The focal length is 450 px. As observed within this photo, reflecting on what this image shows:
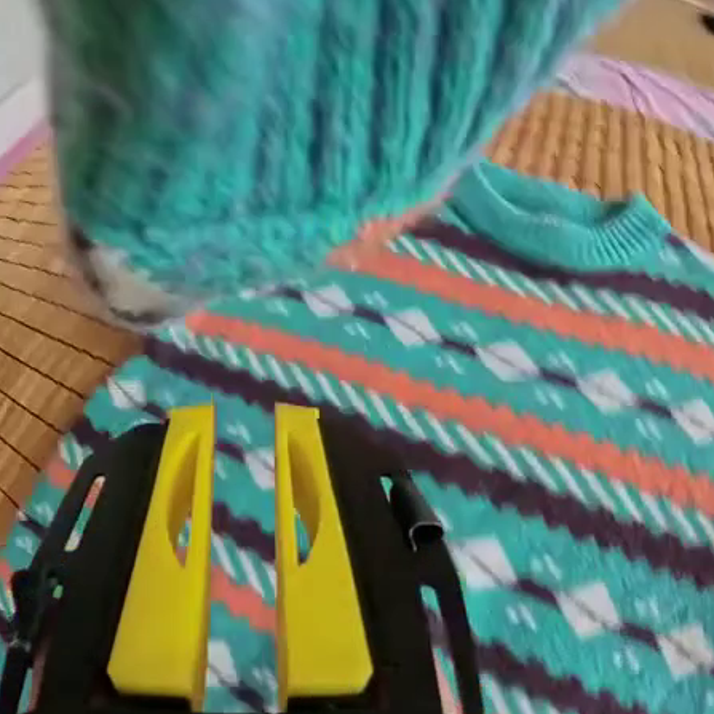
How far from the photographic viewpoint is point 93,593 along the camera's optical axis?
0.058 meters

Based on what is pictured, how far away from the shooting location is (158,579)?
64mm

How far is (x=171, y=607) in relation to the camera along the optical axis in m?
0.060

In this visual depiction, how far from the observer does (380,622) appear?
0.065 metres

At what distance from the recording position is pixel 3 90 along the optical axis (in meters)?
0.764

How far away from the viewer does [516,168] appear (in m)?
0.466

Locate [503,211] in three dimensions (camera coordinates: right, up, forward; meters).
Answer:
(0.130, 0.125, 0.380)

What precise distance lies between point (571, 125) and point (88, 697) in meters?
0.646

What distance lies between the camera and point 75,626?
0.052 metres

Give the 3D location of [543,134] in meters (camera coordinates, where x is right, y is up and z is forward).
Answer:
(0.233, 0.262, 0.496)

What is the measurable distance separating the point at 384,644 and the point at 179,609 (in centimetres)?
3.3

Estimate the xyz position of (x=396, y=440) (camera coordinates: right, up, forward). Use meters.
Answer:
(0.029, -0.056, 0.309)

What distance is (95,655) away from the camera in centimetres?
4.9

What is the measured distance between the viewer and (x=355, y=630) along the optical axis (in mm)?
64

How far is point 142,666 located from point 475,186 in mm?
411
